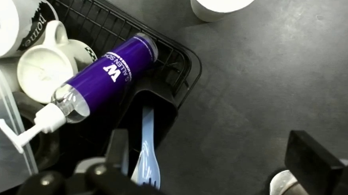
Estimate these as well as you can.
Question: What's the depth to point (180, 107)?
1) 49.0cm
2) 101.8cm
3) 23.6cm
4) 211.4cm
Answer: 1)

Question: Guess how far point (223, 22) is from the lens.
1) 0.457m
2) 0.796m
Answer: 1)

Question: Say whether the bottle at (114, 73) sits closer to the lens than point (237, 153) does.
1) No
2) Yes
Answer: 2)

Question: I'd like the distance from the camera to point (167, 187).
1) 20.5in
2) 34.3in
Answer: 1)

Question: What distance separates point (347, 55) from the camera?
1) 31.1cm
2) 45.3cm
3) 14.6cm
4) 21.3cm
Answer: 2)

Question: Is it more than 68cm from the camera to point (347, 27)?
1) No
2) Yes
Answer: 1)

